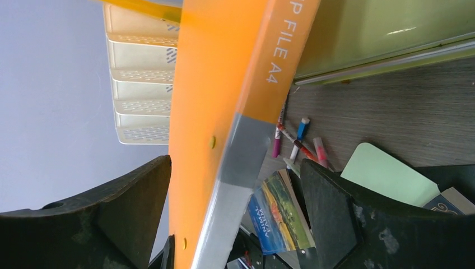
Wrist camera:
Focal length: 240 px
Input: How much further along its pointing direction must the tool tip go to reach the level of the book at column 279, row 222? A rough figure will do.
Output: Approximately 9 centimeters
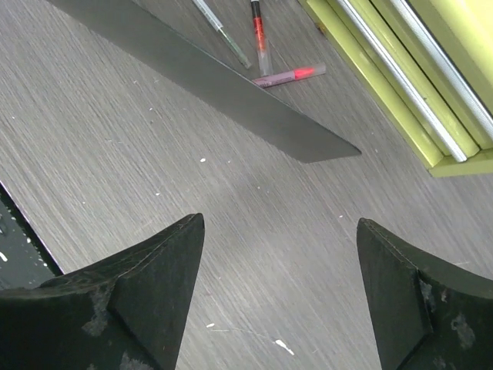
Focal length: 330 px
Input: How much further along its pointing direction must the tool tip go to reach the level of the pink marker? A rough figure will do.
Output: Approximately 27 centimeters
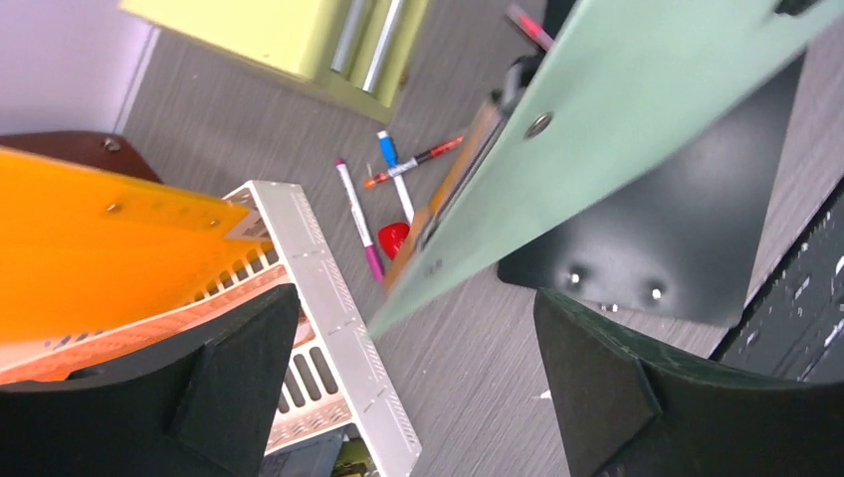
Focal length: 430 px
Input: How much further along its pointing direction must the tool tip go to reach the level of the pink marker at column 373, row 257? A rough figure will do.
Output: Approximately 20 centimeters
